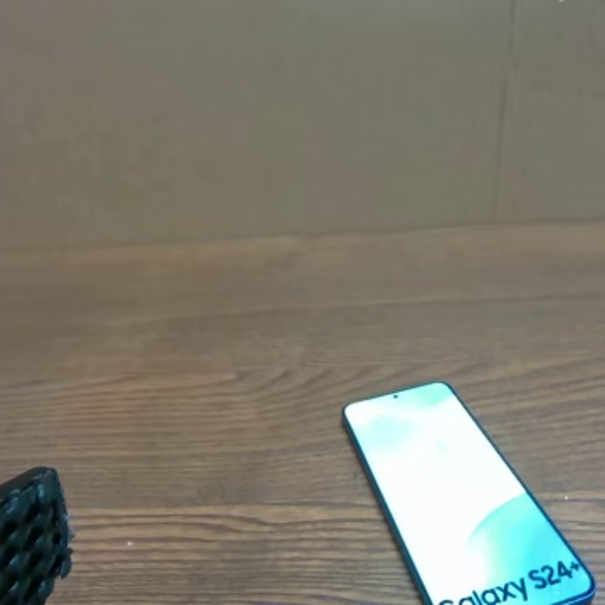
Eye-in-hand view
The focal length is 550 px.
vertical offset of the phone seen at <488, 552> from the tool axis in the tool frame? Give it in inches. 6 down
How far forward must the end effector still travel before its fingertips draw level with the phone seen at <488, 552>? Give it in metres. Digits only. 0.11
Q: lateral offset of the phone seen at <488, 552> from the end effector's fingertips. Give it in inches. 3 right
